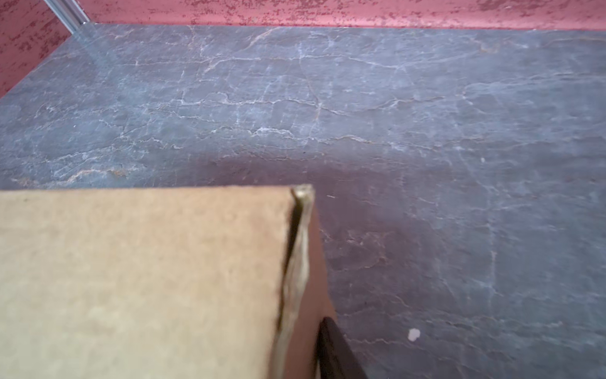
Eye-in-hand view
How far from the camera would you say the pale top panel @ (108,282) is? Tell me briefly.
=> 5.4 centimetres from the camera.
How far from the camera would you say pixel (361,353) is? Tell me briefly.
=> 15.9 centimetres from the camera.
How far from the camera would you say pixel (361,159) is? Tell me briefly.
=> 22.5 centimetres from the camera.
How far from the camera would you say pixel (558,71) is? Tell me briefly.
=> 24.0 centimetres from the camera.
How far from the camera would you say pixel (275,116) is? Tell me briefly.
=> 26.4 centimetres from the camera.
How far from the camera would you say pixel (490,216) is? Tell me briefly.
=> 18.9 centimetres from the camera.
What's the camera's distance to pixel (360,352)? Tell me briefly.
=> 15.9 centimetres, roughly.
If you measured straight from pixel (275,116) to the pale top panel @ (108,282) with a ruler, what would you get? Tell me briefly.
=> Just about 22.9 centimetres.
